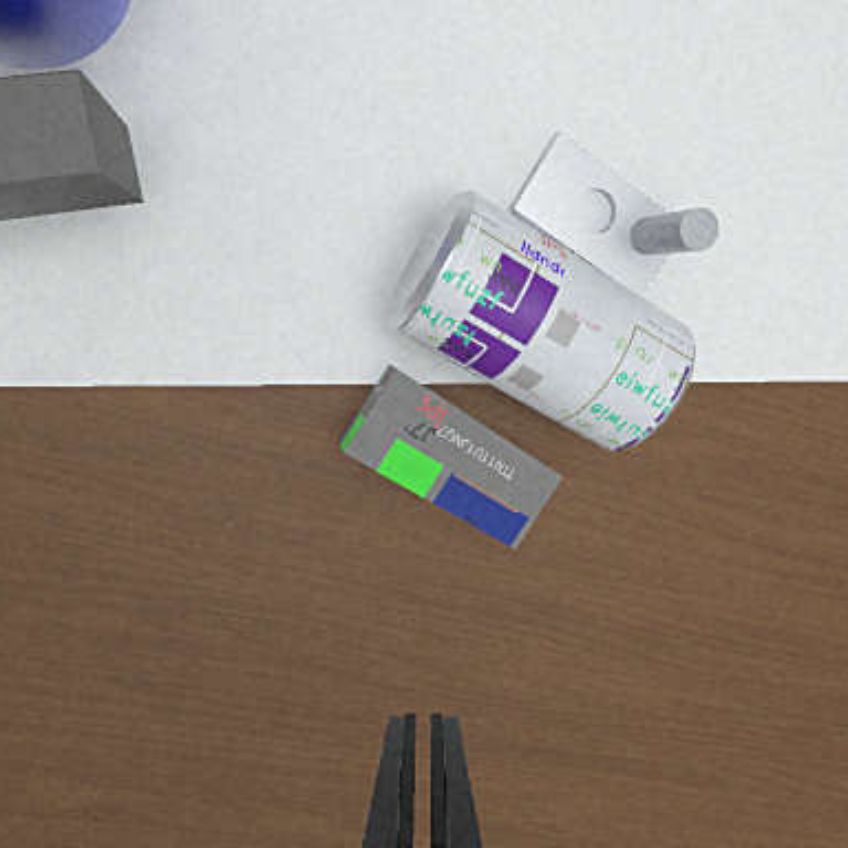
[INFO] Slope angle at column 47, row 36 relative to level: 87 deg
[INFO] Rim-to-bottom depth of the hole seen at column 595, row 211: 0.7 cm
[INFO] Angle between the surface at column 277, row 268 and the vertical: 90 deg
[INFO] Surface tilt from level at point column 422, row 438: 12 deg
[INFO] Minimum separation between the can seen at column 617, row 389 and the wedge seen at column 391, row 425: 1.5 cm
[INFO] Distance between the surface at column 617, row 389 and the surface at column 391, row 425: 10.0 cm
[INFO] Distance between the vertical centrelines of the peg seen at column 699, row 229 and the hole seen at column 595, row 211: 2.9 cm
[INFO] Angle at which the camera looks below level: 75 deg
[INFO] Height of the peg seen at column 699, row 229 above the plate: 4.7 cm
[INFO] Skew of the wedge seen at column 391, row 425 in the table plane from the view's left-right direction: 34 deg
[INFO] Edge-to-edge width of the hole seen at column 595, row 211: 2.1 cm
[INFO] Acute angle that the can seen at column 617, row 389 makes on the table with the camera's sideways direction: 29 deg
